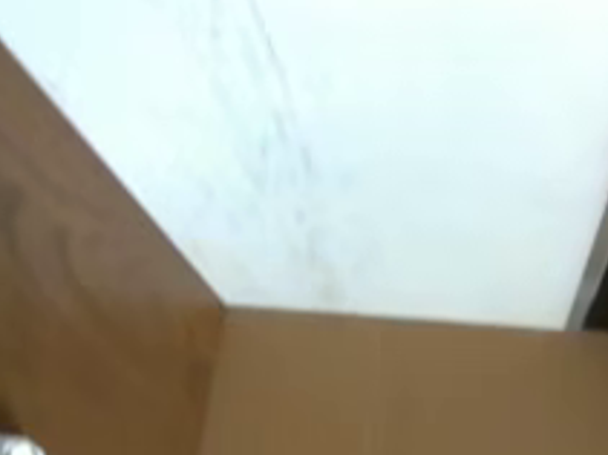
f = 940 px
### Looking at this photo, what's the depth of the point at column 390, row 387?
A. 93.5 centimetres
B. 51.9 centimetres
A.

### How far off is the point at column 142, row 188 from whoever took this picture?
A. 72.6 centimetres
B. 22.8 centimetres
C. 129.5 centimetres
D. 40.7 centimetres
A.

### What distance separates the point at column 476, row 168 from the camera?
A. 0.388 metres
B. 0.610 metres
B.

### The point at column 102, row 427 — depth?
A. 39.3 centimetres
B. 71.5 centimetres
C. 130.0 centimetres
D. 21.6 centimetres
B.

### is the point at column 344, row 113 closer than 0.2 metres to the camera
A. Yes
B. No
B.

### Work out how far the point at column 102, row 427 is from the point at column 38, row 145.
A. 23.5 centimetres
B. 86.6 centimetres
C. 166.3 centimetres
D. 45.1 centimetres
A.

